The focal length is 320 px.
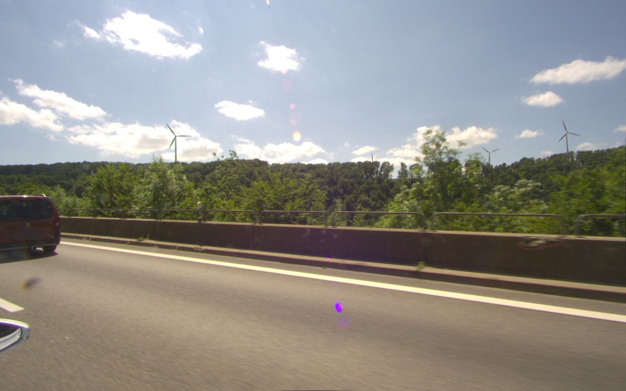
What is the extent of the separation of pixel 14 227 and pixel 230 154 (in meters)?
22.2

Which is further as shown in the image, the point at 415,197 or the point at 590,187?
the point at 415,197

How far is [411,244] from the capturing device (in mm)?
7047

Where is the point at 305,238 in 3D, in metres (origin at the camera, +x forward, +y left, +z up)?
(8.55, 0.20, -0.96)

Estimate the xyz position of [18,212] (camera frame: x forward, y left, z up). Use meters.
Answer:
(8.86, 8.16, -0.28)

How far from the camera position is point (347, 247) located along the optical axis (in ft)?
25.8

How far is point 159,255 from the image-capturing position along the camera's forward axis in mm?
9343

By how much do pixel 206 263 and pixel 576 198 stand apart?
1391cm

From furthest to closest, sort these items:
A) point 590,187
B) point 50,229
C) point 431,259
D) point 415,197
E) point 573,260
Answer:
point 415,197 > point 590,187 > point 50,229 > point 431,259 > point 573,260

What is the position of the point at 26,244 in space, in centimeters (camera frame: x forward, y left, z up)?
(885, 794, -114)

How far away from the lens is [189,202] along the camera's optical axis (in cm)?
2292

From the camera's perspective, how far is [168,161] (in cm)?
2329

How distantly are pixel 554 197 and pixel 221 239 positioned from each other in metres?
13.2

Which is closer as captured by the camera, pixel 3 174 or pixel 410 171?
pixel 410 171

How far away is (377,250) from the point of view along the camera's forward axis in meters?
7.46

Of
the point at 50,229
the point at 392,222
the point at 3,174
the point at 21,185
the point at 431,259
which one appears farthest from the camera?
the point at 3,174

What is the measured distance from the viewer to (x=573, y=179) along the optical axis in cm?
1285

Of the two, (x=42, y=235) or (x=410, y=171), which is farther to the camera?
(x=410, y=171)

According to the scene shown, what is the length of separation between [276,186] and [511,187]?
1268cm

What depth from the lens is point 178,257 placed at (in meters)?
9.43

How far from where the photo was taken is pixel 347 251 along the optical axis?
309 inches

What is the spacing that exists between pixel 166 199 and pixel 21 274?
14.6 meters

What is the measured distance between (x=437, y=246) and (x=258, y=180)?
14238 mm
